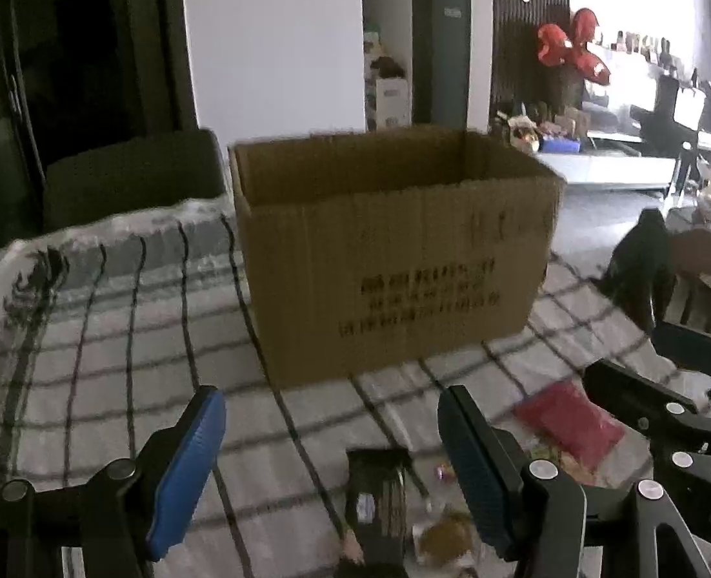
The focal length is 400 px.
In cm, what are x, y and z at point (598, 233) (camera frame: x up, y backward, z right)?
(33.9, -210.1, 150.0)

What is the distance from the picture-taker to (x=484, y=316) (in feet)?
1.013

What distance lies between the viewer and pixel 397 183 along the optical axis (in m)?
0.372

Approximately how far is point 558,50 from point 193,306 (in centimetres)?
264.8

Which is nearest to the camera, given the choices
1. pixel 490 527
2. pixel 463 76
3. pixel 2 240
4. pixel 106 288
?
pixel 490 527

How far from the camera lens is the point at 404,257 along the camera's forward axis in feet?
0.808

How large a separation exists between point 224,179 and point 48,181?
1.149ft

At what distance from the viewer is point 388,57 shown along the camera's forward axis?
3325mm

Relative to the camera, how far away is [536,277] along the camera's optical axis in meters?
0.300

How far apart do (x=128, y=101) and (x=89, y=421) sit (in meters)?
1.416

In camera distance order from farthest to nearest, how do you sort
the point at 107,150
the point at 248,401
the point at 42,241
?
the point at 107,150
the point at 42,241
the point at 248,401

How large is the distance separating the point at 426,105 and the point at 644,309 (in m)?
3.248

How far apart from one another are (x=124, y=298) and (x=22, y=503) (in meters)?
0.386

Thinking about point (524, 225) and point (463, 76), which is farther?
point (463, 76)

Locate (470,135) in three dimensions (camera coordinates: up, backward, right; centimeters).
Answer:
(15.0, -35.8, 11.4)

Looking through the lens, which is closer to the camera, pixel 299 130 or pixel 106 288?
pixel 106 288

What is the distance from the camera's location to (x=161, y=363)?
0.312 m

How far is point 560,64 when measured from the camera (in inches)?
80.03

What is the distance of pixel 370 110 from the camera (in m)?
3.394

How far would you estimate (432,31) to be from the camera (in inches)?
109.11

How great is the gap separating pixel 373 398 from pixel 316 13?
4.225ft

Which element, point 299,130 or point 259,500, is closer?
point 259,500

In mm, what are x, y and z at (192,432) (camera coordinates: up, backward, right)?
(-35, -87, -40)
